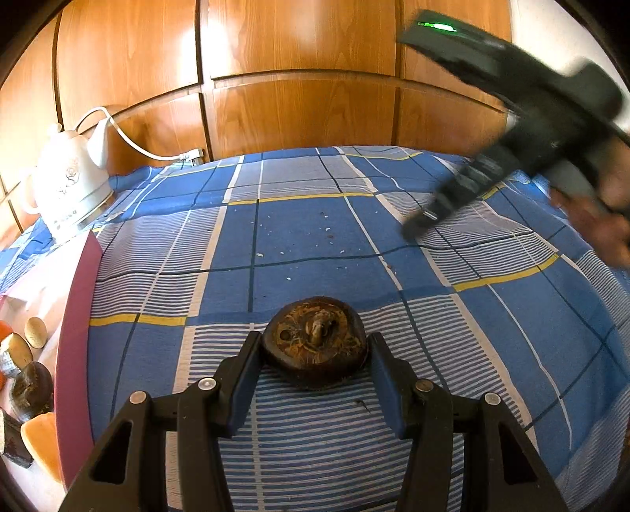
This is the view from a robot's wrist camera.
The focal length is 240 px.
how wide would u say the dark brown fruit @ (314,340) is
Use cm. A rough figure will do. ~5cm
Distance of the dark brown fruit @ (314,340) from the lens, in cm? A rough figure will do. ~10cm
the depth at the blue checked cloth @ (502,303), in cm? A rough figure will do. ~14cm
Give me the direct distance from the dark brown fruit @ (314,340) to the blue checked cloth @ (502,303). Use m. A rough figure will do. ~0.14m
